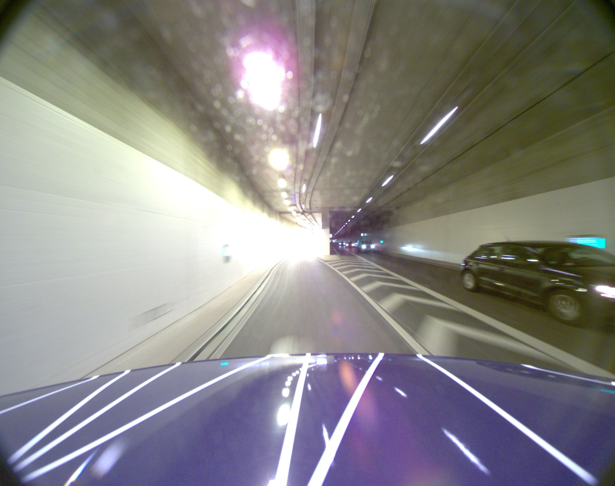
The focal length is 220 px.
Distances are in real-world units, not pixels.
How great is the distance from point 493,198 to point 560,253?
374 centimetres

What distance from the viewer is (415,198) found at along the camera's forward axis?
1613 cm

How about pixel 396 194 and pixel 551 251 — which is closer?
pixel 551 251

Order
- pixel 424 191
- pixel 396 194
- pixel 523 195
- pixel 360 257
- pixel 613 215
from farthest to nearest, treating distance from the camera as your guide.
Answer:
pixel 360 257
pixel 396 194
pixel 424 191
pixel 523 195
pixel 613 215

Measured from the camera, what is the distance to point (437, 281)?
9407mm

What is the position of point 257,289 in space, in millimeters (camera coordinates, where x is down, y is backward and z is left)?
(1640, -8036, 1895)

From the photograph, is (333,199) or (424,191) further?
(333,199)

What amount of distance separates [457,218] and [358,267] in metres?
6.57

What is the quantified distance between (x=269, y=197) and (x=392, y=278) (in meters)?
10.5

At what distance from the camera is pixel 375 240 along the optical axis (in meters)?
35.5

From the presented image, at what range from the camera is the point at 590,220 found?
244 inches

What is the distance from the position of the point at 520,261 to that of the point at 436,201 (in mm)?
10646

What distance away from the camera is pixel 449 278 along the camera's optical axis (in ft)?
22.9

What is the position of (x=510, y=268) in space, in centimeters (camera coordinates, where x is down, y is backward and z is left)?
(61, -586, -548)

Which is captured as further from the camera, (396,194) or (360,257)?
(360,257)

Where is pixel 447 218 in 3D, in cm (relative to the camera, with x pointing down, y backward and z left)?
(-173, -1375, -884)

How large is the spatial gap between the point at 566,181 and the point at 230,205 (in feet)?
36.5

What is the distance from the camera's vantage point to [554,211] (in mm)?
7199

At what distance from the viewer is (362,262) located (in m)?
18.4

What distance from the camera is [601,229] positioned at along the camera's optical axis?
593cm

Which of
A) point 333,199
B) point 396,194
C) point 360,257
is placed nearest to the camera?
point 396,194

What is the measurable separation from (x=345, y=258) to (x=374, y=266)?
8001 millimetres

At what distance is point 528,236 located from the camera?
26.7 feet
